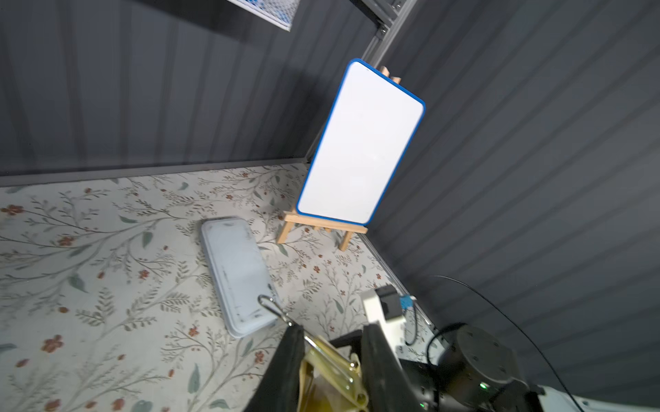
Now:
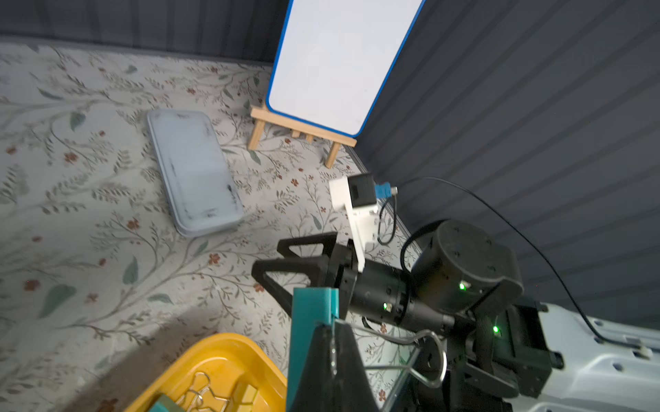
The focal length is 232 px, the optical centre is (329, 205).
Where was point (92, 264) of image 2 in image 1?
[164, 376]
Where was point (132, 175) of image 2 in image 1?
[190, 283]
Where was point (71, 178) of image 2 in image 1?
[144, 293]
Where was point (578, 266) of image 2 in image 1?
[573, 333]
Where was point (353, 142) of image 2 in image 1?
[364, 230]
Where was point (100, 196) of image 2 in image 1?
[166, 307]
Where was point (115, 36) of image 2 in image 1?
[171, 158]
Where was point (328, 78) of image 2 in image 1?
[345, 186]
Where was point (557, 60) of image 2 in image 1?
[519, 168]
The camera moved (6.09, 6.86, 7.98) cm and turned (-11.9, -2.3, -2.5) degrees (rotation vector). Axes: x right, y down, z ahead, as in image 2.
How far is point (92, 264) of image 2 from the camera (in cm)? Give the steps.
Same point in image 1: (164, 376)
Lens distortion: small, but non-square pixels can throw off triangulation
Depth ≈ 26.3 cm
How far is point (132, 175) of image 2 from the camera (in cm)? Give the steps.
Same point in image 1: (190, 283)
Lens distortion: small
Without the rotation = (190, 283) rotated by (11.9, 2.3, 2.5) degrees = (206, 226)
Shift in x = 206 − 132 = 74 px
Pixels from centre = 206 − 329 = -123 px
Depth = (focal length × move right − pixels from centre × move ahead) ÷ shift = (232 × 6.09 − (-123) × 7.98) ÷ 74 = (1412.88 − (-981.54)) ÷ 74 = 2394.42 ÷ 74 = 32.4 cm
